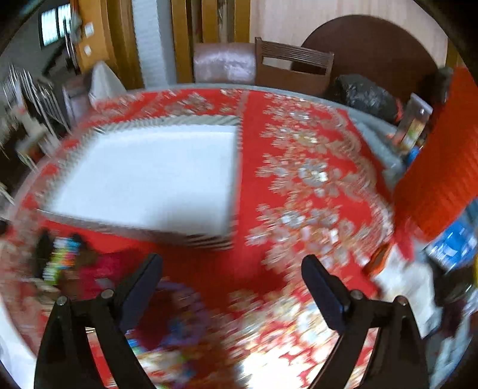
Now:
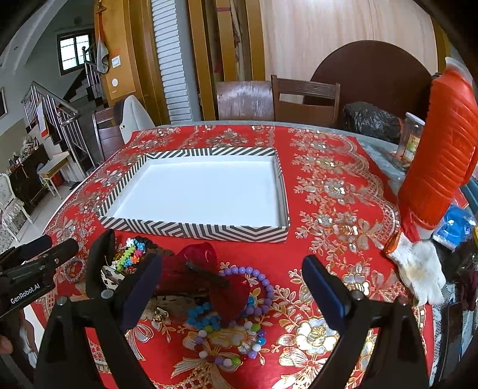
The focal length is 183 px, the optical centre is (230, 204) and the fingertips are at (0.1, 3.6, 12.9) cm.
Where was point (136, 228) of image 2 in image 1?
[71, 224]
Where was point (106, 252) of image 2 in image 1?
[42, 254]
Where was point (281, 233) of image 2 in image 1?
[220, 243]
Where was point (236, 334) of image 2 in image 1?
[164, 360]
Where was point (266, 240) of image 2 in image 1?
[205, 247]
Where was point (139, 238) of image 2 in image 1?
[76, 236]
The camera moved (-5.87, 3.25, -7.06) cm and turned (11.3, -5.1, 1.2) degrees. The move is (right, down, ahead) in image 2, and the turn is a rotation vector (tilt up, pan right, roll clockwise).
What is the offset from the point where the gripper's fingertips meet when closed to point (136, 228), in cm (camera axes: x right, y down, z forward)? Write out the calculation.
Same point in image 1: (71, 224)
Lens distortion: too large to triangulate
Depth: about 26.9 cm
Right of the camera: about -15.4 cm
Down from the camera: about 3.8 cm
From the fingertips = (right, down, depth) - fingertips = (-15.4, 3.8, 26.9) - (0.1, 3.6, 12.9) = (-15.5, 0.2, 14.0) cm
Is that point where the fingertips would close? no
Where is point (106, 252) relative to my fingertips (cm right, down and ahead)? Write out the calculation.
Same point in image 1: (42, 254)
Lens distortion: too large to triangulate
Depth: about 22.0 cm
Right of the camera: about -18.6 cm
Down from the camera: about 7.1 cm
From the fingertips = (right, down, depth) - fingertips = (-18.6, 7.1, 22.0) - (0.1, 3.6, 12.9) = (-18.7, 3.5, 9.1) cm
Is that point where the fingertips would close? no
